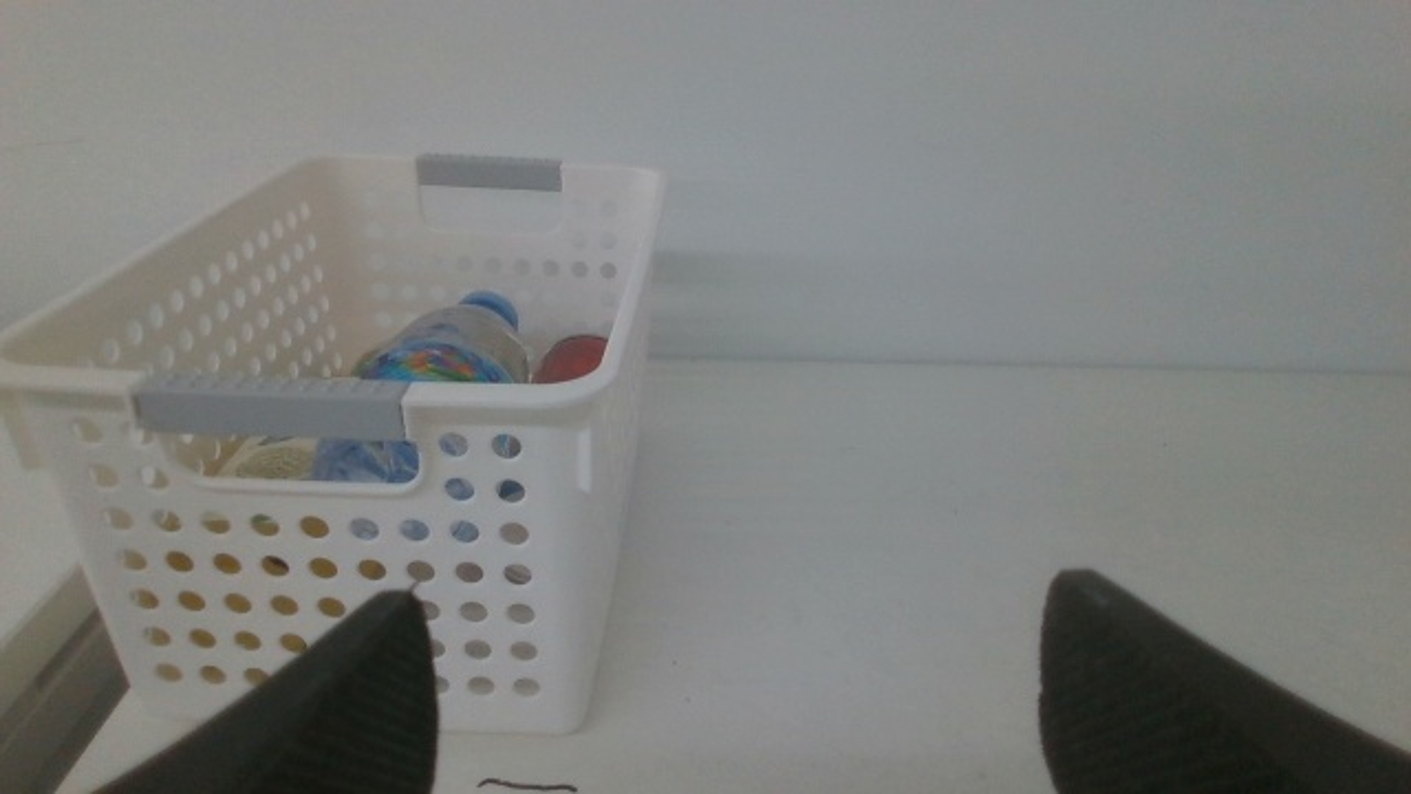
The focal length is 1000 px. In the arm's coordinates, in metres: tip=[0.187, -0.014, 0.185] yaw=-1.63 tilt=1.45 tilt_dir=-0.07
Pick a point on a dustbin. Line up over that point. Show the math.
Dustbin: at (532, 576)
Going straight down, the gripper lands: below the picture
Gap right in the picture ≈ -0.050 m
Gap up in the picture ≈ 0.160 m
Picture right, in the arm's axes = (cos(yaw), sin(yaw)) = (cos(-1.63), sin(-1.63)) = (-0.059, -0.998)
Picture up, in the arm's axes = (-sin(yaw), cos(yaw)) = (0.998, -0.059)
Move = gap right × picture right + gap up × picture up = -0.050 × (-0.059, -0.998) + 0.160 × (0.998, -0.059) = (0.163, 0.040) m
Goal = tip + move = (0.187, -0.014) + (0.163, 0.040) = (0.350, 0.026) m
Distance to move = √(0.163² + 0.040²) = 0.168 m
Lined up already (within 0.02 m)? 0.168 ≥ 0.02, so no
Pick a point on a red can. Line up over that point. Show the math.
Red can: at (569, 356)
Going straight down, the gripper lands: below the picture
Gap right in the picture ≈ -0.063 m
Gap up in the picture ≈ 0.374 m
Picture right, in the arm's axes = (cos(yaw), sin(yaw)) = (cos(-1.63), sin(-1.63)) = (-0.059, -0.998)
Picture up, in the arm's axes = (-sin(yaw), cos(yaw)) = (0.998, -0.059)
Move = gap right × picture right + gap up × picture up = -0.063 × (-0.059, -0.998) + 0.374 × (0.998, -0.059) = (0.377, 0.041) m
Goal = tip + move = (0.187, -0.014) + (0.377, 0.041) = (0.564, 0.027) m
Distance to move = √(0.377² + 0.041²) = 0.379 m
Lined up already (within 0.02 m)? 0.379 ≥ 0.02, so no
